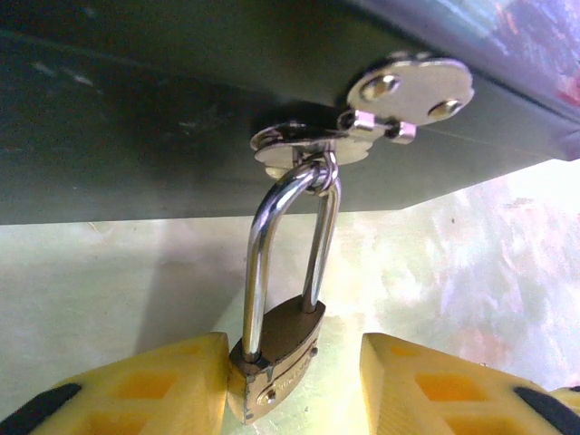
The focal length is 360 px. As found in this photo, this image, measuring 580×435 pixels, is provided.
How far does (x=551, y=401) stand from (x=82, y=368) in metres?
0.10

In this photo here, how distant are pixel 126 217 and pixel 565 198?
1.441ft

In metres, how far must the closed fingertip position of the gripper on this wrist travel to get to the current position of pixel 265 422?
0.03

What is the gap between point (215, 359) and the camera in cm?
8.2

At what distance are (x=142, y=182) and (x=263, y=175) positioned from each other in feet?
0.08

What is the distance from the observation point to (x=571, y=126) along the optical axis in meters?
0.08

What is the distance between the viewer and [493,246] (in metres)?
0.23

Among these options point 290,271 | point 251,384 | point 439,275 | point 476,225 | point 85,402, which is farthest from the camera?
point 476,225

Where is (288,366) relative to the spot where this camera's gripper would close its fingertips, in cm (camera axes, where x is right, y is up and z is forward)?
(-0.1, -0.8, -0.6)

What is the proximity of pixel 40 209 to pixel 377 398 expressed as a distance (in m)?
0.09

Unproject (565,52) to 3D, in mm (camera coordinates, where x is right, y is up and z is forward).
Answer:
(68, 41, 88)

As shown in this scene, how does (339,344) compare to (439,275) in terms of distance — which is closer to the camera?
(339,344)

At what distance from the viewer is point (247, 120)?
2.01 inches

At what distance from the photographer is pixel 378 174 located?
0.317ft

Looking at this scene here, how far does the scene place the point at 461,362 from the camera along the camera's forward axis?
0.237 ft

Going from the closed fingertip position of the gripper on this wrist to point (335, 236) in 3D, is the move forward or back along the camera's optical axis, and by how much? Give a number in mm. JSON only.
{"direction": "forward", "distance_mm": 49}

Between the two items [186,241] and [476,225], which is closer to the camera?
[186,241]

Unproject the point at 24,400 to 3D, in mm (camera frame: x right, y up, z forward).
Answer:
(-56, -38, 74)

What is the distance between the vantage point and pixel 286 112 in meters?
0.05

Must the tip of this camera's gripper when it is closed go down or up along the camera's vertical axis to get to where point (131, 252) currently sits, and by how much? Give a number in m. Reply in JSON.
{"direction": "up", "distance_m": 0.020}

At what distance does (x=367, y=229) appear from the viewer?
0.16m

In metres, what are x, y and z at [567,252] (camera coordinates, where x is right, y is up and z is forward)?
(0.261, -0.033, 0.331)

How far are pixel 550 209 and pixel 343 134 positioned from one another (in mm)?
365

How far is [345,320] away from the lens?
0.14 metres

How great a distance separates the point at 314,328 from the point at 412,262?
0.10 m

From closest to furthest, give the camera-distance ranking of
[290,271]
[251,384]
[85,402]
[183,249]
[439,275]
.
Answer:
[85,402], [251,384], [183,249], [290,271], [439,275]

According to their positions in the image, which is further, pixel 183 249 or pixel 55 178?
pixel 183 249
